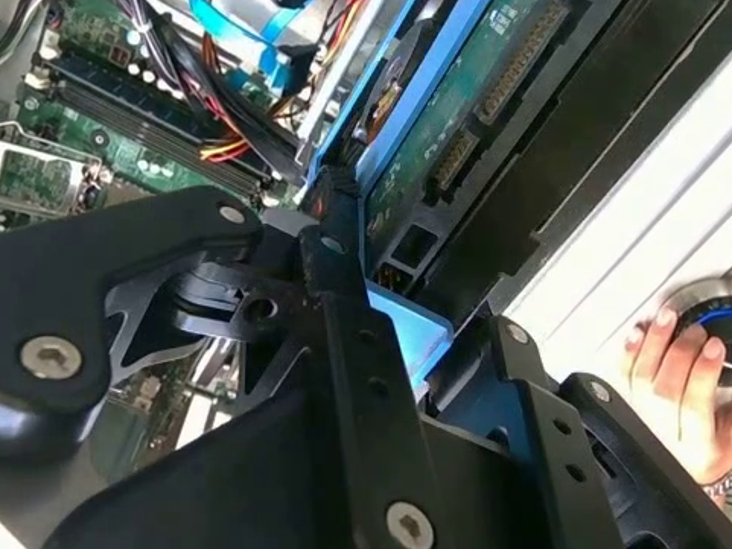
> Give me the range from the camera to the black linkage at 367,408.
7.6 cm
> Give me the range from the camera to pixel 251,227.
11.1 cm
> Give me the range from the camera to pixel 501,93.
11.3 cm
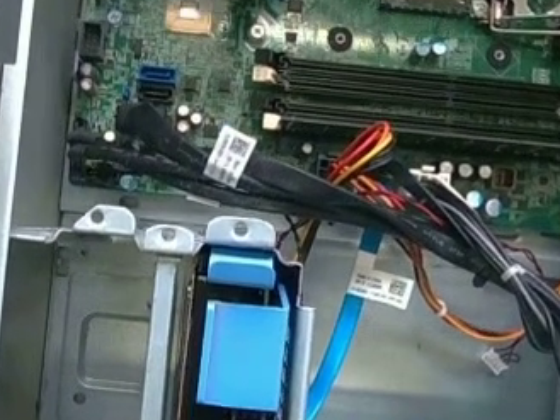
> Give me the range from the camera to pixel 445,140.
29.6 cm
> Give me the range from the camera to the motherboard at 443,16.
32.5 cm
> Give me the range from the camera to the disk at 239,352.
17.1 cm
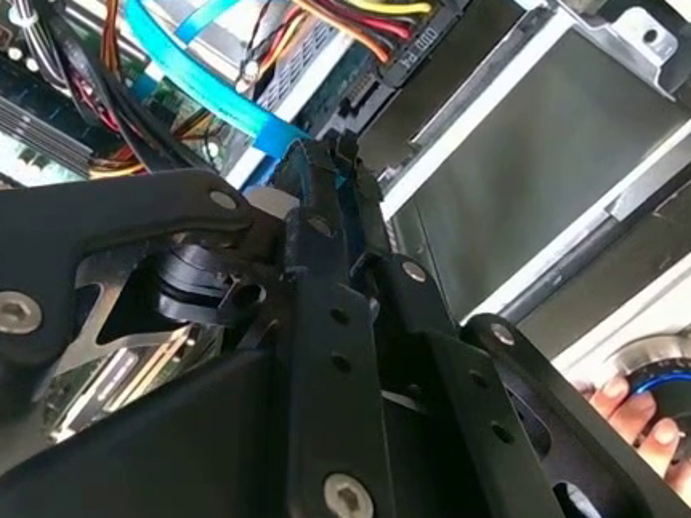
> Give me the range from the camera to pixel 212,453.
6.9 cm
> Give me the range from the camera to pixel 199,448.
6.9 cm
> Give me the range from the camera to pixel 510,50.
16.2 cm
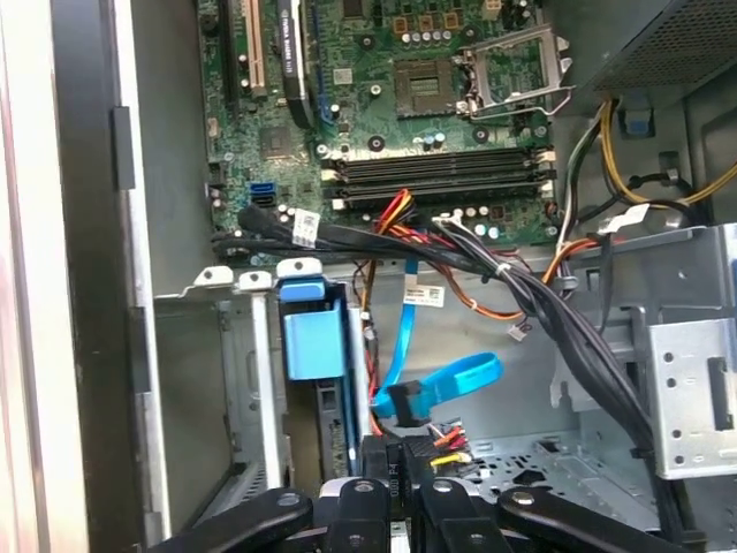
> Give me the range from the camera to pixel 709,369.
17.8 cm
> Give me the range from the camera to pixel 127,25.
17.5 cm
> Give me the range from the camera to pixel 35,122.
34.3 cm
